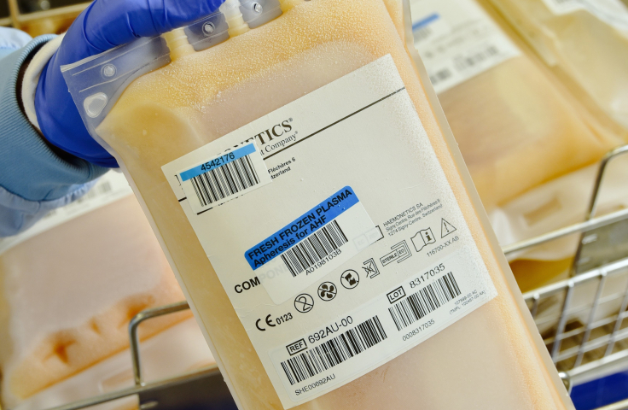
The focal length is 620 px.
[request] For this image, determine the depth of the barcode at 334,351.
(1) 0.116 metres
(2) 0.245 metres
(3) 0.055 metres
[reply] (2)
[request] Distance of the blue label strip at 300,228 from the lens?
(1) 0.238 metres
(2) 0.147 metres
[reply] (1)
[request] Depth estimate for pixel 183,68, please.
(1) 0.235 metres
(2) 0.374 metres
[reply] (1)
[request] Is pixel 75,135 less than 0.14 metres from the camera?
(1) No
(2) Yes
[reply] (1)
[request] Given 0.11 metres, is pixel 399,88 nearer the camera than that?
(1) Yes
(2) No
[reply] (2)
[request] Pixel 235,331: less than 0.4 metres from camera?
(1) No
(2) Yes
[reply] (2)
